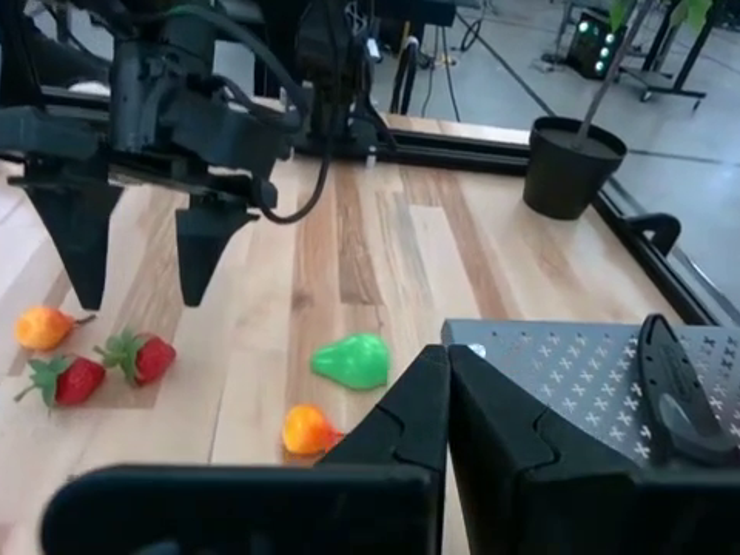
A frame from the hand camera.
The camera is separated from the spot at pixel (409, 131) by 0.74m.
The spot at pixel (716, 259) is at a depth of 2.30m.
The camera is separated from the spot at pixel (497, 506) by 0.07m.
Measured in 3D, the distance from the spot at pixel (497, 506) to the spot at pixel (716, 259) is 2.78m.
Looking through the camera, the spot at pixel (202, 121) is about 0.29m away.
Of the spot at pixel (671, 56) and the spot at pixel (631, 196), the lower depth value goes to the spot at pixel (631, 196).
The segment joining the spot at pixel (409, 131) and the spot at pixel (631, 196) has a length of 2.43m.
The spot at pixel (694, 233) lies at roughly 2.48m from the camera.
